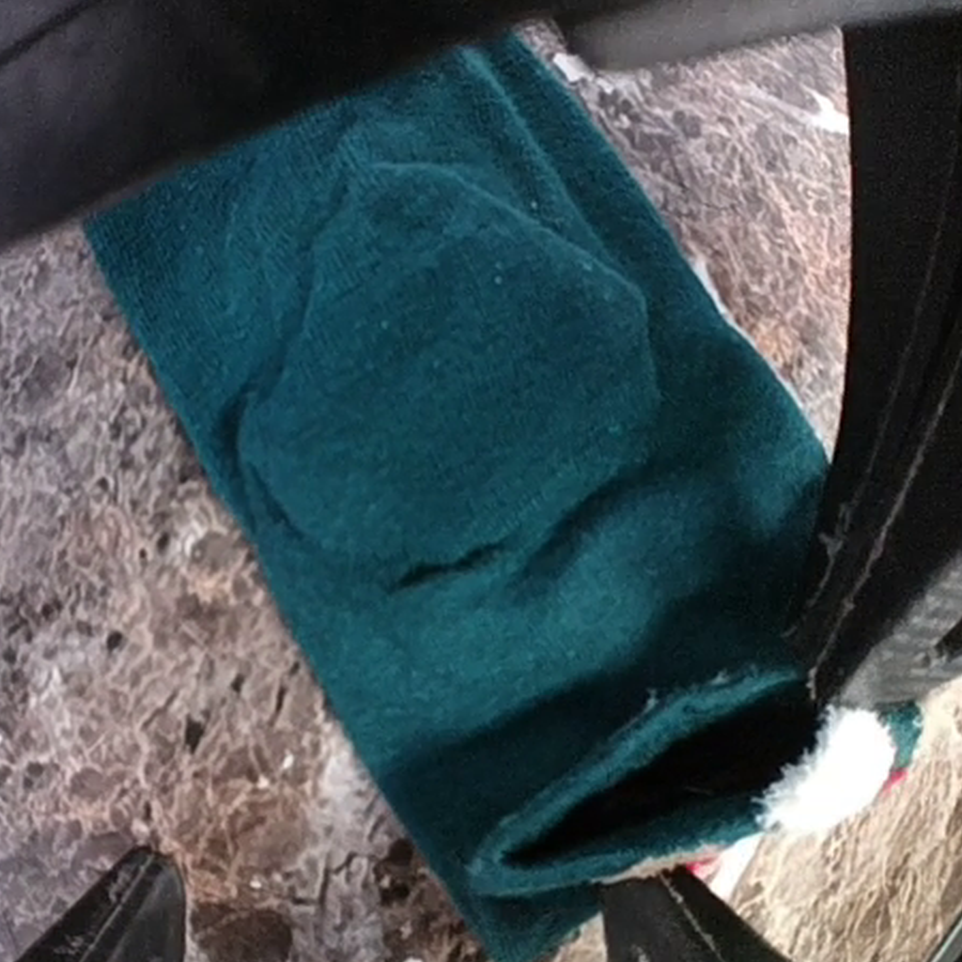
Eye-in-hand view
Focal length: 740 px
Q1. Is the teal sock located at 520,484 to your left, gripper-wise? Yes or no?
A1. No

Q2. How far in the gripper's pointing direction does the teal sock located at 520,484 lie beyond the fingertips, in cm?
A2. ~2.2 cm

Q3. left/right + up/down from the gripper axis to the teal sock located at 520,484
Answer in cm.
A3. 1.6 cm right, 4.8 cm up

